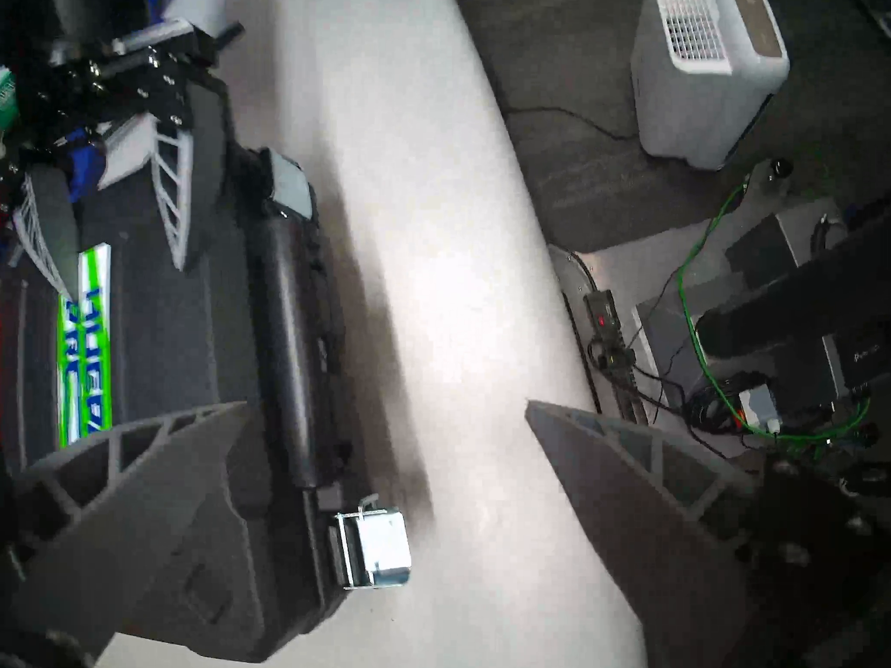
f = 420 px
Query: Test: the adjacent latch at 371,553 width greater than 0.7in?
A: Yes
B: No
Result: A
